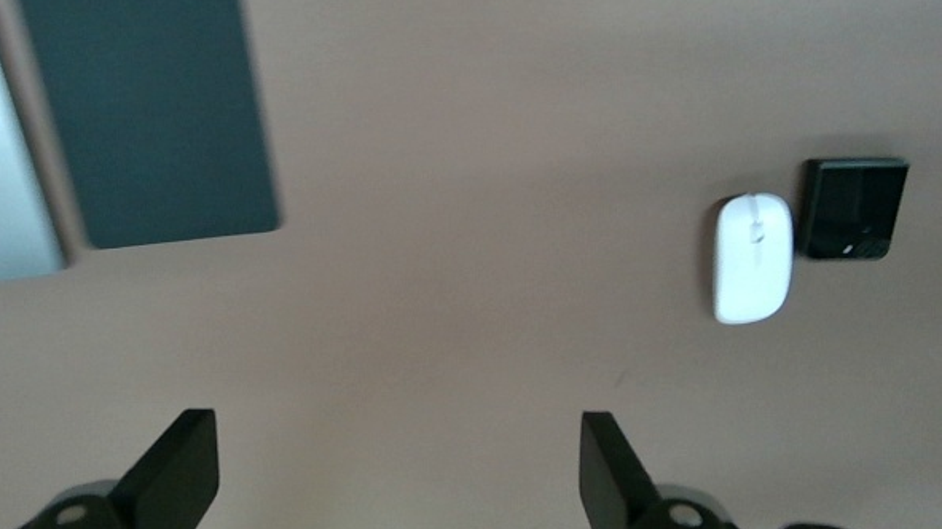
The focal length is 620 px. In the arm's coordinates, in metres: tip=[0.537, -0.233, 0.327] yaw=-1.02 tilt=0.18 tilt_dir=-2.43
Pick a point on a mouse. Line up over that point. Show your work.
Mouse: at (756, 220)
Spot straight below the gripper: (411, 178)
Gap right in the image: about 0.272 m
Gap up in the image: about -0.035 m
Image right, in the arm's axes = (cos(yaw), sin(yaw)) = (cos(-1.02), sin(-1.02)) = (0.523, -0.852)
Image up, in the arm's axes = (-sin(yaw), cos(yaw)) = (0.852, 0.523)
Move = gap right * image right + gap up * image up = 0.272 * (0.523, -0.852) + (-0.035) * (0.852, 0.523) = (0.112, -0.250) m
Target = tip + move = (0.537, -0.233) + (0.112, -0.250) = (0.649, -0.483) m
Distance to move = sqrt(0.112^2 + (-0.250)^2) = 0.274 m
Lined up before moving (within 0.02 m)? 0.274 >= 0.02, so no
